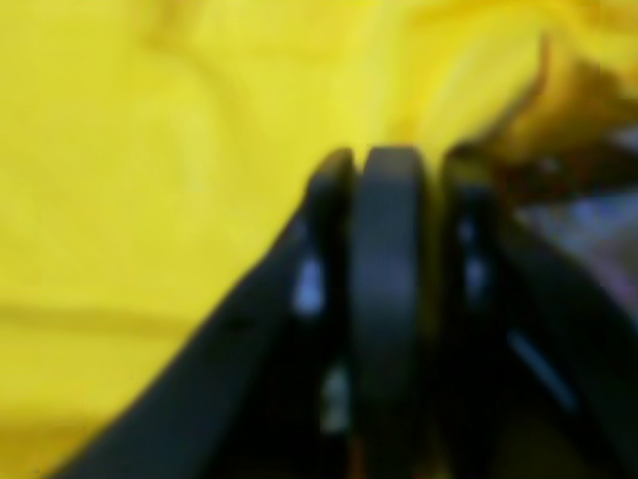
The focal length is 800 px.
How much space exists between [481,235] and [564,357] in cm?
2.5

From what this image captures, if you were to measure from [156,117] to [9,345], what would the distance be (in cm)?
5.0

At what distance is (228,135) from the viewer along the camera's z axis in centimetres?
15.3

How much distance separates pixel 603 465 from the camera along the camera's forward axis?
6.5cm

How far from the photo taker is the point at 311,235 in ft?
0.310

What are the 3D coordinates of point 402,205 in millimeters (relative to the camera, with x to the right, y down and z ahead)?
(10, -4, 96)

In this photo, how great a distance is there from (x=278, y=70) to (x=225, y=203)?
0.029m

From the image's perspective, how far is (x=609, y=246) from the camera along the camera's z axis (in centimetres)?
14.3

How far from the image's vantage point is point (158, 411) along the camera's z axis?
0.240 ft

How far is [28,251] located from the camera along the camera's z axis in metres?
0.156

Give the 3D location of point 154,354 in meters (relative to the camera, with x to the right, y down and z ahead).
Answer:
(-0.028, 0.020, 0.146)

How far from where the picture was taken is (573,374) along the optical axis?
7.2 centimetres

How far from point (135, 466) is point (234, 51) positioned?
109 mm

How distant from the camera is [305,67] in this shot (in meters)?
0.155

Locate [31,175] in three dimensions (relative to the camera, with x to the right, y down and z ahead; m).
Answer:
(-0.055, -0.012, 0.163)

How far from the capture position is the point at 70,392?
0.481 ft
